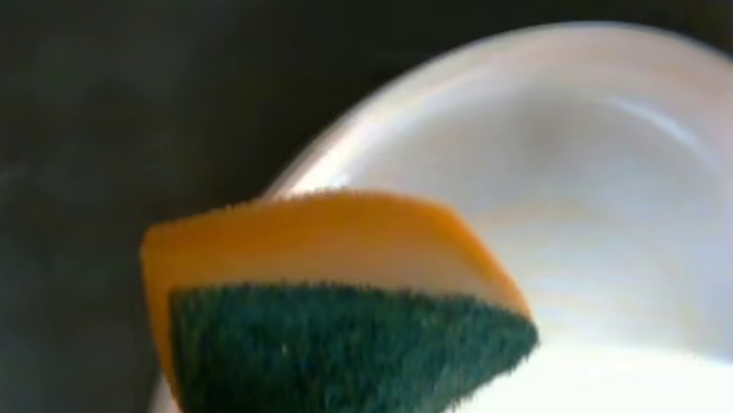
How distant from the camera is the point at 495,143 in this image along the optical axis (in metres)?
0.15

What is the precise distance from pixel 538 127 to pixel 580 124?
1.2cm

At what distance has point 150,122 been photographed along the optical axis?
0.397 ft

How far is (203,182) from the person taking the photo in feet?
0.41

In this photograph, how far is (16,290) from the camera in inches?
4.43

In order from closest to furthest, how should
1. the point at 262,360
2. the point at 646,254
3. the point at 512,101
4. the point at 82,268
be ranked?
the point at 262,360
the point at 82,268
the point at 512,101
the point at 646,254

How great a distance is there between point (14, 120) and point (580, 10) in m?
0.13

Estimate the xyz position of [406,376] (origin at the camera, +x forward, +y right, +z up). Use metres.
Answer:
(0.066, 0.004, -0.018)

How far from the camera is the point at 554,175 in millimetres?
158

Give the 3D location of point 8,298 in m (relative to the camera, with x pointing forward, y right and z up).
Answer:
(0.112, -0.069, -0.018)

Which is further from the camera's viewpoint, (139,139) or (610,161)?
(610,161)

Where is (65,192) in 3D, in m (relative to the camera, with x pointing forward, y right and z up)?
(0.115, -0.058, 0.003)

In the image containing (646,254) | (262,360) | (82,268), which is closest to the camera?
(262,360)

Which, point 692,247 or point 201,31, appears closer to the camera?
point 201,31

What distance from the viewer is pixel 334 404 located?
0.06 meters

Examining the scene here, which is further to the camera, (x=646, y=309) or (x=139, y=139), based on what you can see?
(x=646, y=309)

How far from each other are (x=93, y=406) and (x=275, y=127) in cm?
7.0

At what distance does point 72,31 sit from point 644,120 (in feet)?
0.45

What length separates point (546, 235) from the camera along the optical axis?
0.16 m

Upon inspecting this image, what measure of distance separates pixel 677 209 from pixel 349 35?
0.10 meters

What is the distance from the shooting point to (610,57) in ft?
0.51

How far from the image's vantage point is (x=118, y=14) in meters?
0.12
